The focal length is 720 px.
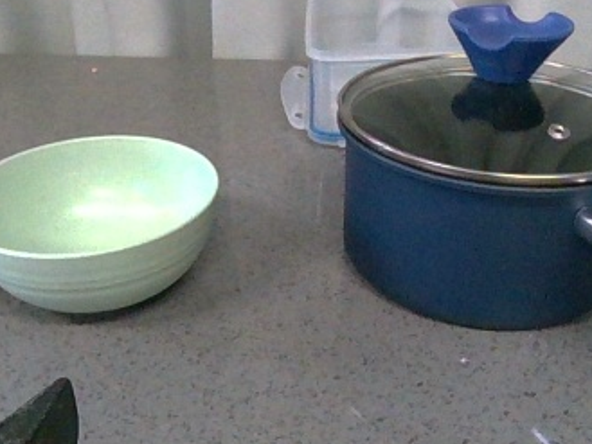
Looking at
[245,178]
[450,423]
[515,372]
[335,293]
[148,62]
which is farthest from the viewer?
[148,62]

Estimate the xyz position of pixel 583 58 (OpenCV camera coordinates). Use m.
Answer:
(0.291, -0.165, 0.724)

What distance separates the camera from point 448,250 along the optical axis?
0.333m

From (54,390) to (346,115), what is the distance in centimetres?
28.7

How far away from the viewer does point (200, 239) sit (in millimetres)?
360

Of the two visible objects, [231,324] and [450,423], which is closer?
[450,423]

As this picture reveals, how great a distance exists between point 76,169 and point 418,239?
20.7 centimetres

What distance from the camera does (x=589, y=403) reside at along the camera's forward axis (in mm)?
308

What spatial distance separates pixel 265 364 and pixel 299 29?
0.487 m

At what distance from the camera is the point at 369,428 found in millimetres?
296

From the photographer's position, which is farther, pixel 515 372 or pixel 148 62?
pixel 148 62

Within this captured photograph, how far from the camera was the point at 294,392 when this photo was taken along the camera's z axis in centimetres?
31.5

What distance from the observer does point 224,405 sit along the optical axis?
30.8 centimetres

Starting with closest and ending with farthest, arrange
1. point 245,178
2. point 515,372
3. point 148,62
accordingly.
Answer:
point 515,372 → point 245,178 → point 148,62

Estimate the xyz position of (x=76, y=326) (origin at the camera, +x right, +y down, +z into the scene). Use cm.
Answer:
(-11.0, 5.2, 35.7)

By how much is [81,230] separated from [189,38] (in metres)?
0.402

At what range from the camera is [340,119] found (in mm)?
368

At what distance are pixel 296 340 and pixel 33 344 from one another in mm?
128

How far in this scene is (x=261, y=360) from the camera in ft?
1.097

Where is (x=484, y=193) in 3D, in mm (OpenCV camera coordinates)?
(81, -12, 307)

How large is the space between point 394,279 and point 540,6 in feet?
1.490

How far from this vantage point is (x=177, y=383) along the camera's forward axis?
1.053ft

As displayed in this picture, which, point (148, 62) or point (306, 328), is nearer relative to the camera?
point (306, 328)
